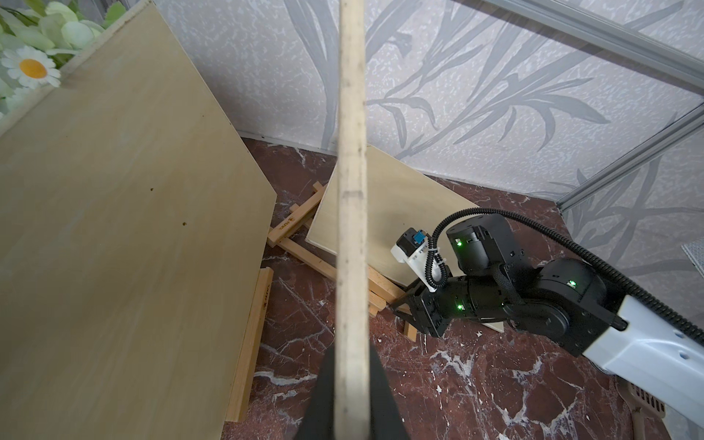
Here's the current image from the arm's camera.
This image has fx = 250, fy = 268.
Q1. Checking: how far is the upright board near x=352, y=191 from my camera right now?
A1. 7.1cm.

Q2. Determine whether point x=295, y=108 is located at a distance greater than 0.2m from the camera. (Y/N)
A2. Y.

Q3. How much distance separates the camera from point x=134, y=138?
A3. 21.7cm.

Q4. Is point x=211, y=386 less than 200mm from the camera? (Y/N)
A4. N.

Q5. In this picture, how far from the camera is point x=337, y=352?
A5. 6.6cm.

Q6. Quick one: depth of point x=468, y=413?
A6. 43.1cm.

